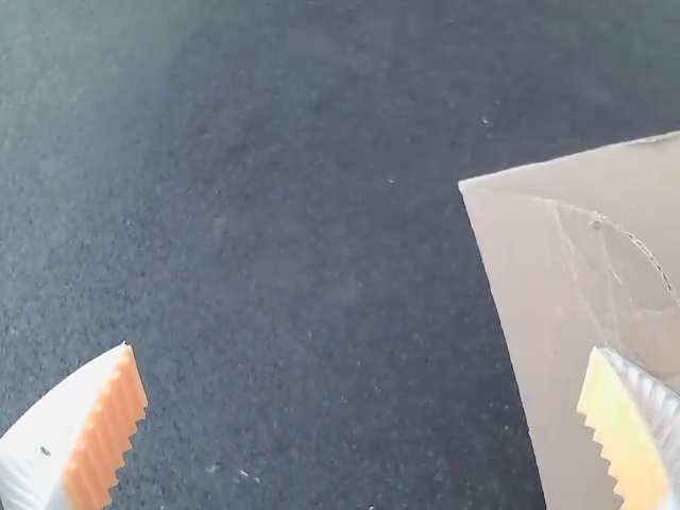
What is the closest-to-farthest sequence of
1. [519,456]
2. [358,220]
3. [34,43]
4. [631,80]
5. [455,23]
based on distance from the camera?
1. [519,456]
2. [358,220]
3. [631,80]
4. [455,23]
5. [34,43]

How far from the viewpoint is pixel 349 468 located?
0.26 meters

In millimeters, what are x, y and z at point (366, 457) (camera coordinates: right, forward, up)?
(0, 266, -91)

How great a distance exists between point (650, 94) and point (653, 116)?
0.02 meters

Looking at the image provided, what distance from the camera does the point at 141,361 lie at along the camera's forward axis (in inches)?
11.44

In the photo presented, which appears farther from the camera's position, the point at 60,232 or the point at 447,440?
the point at 60,232

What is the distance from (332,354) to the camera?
29.0 centimetres

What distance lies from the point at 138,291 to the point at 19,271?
0.10m

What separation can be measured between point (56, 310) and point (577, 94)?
0.36 m

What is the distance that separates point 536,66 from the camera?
37.2cm

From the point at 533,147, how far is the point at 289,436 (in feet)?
0.72

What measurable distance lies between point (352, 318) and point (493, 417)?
87mm

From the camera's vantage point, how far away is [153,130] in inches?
14.22

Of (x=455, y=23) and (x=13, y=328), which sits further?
(x=455, y=23)

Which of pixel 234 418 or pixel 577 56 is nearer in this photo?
pixel 234 418

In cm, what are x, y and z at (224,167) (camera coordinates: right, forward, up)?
(-8.6, 34.4, 6.0)

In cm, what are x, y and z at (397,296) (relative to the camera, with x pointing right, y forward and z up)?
(1.6, 30.2, -1.6)

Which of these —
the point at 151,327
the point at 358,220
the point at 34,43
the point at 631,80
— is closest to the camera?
the point at 151,327

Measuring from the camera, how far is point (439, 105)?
1.174 feet

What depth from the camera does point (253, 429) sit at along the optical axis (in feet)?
0.90

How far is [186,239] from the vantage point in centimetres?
32.2

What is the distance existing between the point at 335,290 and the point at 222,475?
11.3cm

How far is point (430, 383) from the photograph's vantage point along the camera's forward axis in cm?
28.1
